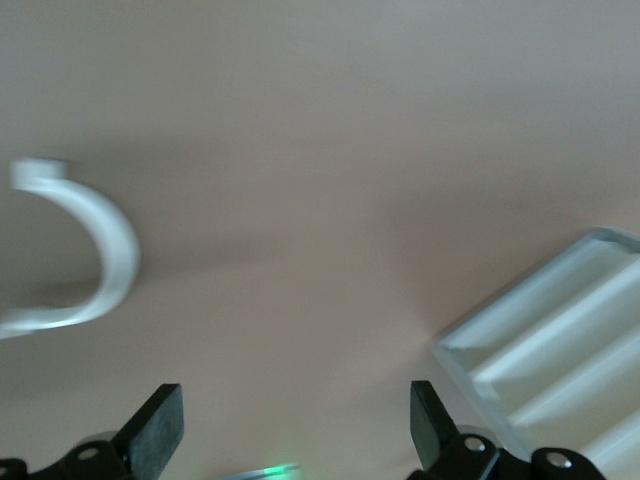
- nearer to lens (the spot at (118, 370) / the spot at (48, 30)): the spot at (48, 30)
- direct distance the spot at (180, 97)–the spot at (118, 370): 0.335 meters
- lens-to-spot at (473, 456) distance: 0.099 meters
- the spot at (397, 286) depth estimate: 0.504 meters
